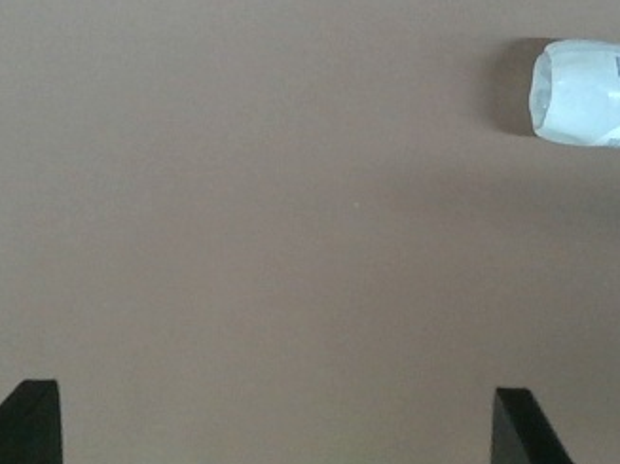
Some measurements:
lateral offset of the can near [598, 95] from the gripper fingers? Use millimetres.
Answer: 194 to the right
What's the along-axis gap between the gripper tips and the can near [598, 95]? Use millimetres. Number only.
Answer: 336
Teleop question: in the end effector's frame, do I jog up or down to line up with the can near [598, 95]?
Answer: up
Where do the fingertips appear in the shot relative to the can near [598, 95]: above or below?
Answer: below
